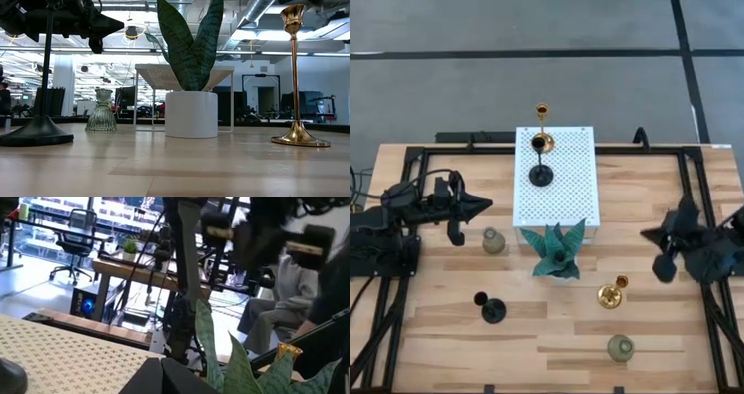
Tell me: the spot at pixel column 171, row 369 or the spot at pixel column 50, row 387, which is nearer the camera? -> the spot at pixel column 171, row 369
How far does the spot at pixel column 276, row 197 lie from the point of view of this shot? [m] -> approximately 0.483 meters
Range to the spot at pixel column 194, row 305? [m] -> approximately 0.705 meters
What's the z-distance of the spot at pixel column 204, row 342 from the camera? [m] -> approximately 0.294 meters
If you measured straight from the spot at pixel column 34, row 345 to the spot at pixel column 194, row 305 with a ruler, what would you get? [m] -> approximately 0.436 meters
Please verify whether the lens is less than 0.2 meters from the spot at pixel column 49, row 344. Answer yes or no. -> no
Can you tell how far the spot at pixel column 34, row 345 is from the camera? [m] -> approximately 0.313 meters
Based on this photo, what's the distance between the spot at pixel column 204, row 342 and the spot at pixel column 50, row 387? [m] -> approximately 0.144 meters
